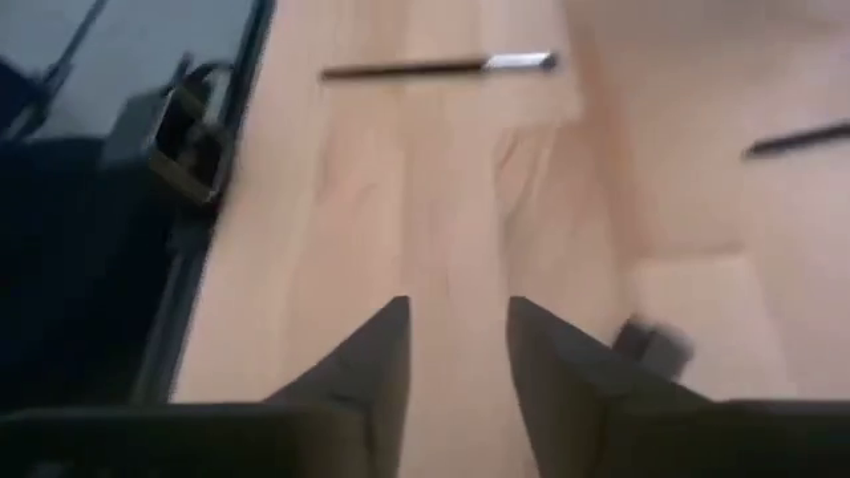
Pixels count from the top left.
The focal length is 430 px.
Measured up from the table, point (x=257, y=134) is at 0.0 centimeters.
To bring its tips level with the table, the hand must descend 6.7 centimeters.
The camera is 17.2 centimeters above the table.
